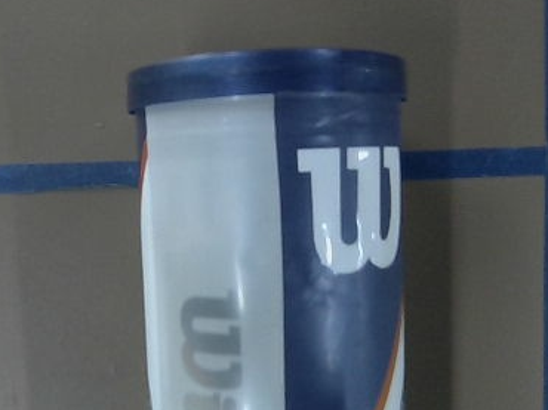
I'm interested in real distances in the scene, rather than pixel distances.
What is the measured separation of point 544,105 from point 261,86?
12.7 centimetres

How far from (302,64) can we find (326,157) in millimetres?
22

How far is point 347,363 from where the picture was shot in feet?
0.556

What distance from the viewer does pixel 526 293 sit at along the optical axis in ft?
0.815

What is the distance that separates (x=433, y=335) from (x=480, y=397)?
0.095ft

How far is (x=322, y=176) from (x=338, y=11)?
92 mm

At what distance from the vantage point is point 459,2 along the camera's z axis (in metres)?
0.242

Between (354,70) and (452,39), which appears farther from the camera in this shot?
(452,39)

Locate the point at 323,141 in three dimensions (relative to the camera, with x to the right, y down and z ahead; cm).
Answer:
(1.2, -1.5, 16.7)

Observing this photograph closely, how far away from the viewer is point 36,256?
22.9 cm

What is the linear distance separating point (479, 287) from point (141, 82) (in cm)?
14.1

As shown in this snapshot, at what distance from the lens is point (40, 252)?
229 millimetres

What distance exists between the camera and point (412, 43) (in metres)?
0.241

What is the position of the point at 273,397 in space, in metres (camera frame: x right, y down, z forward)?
(0.000, 0.047, 0.166)

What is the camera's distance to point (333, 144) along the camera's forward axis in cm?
16.7

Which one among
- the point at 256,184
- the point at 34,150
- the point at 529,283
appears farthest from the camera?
the point at 529,283

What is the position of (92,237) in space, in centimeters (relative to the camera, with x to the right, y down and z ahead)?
(-6.2, 1.1, 23.1)

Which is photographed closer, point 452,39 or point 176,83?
point 176,83

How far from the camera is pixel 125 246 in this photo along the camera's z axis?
23.2cm

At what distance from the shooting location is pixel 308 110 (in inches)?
6.51

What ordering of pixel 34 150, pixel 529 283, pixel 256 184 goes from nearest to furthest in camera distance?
pixel 256 184, pixel 34 150, pixel 529 283
